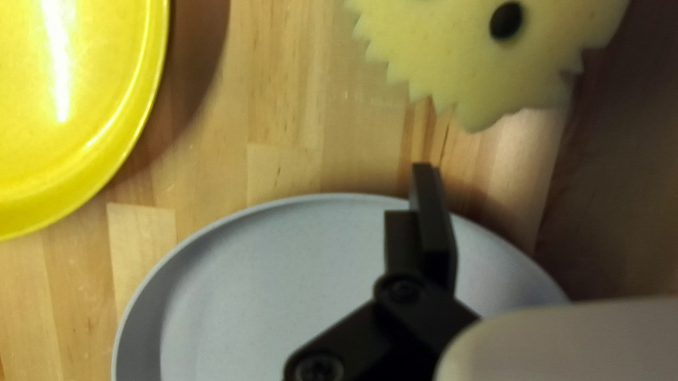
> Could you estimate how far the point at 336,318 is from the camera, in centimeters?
about 28.5 centimeters
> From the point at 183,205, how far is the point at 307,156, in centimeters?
about 6.8 centimeters
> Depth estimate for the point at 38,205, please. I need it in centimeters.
about 26.6 centimeters
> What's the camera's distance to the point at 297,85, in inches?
about 9.5 inches
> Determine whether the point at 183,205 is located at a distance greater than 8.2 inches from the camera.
yes
